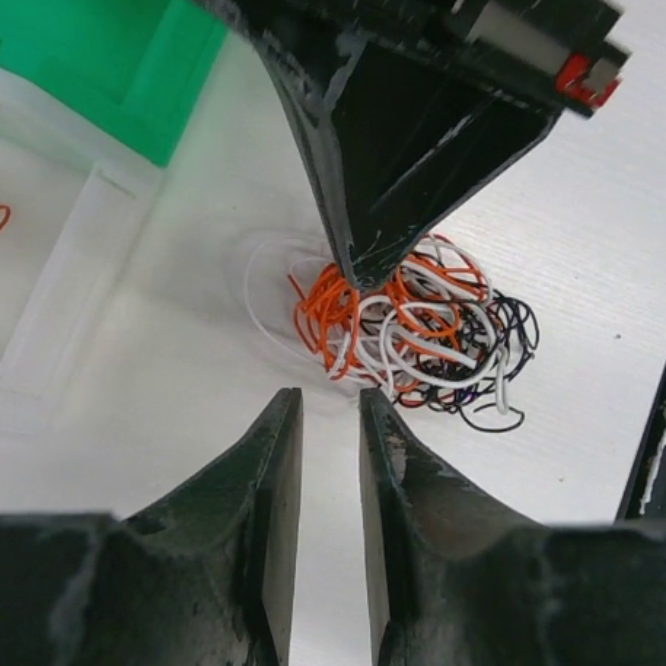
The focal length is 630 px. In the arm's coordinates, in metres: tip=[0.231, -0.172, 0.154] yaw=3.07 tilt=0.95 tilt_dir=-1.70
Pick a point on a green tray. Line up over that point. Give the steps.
Green tray: pixel (93, 31)
Spot straight below the gripper: (310, 381)
Offset right in the picture ≈ -0.099 m
Offset up in the picture ≈ 0.162 m
Picture right, in the arm's axes = (cos(yaw), sin(yaw)) = (cos(3.07), sin(3.07)) = (-0.997, 0.072)
Picture up, in the arm's axes = (-sin(yaw), cos(yaw)) = (-0.072, -0.997)
Move = offset right × picture right + offset up × picture up = -0.099 × (-0.997, 0.072) + 0.162 × (-0.072, -0.997) = (0.087, -0.169) m
Target = tip + move = (0.231, -0.172) + (0.087, -0.169) = (0.318, -0.341) m
Distance to move = √(0.087² + (-0.169)²) = 0.190 m
Lined up before moving (within 0.02 m)? 0.190 ≥ 0.02, so no
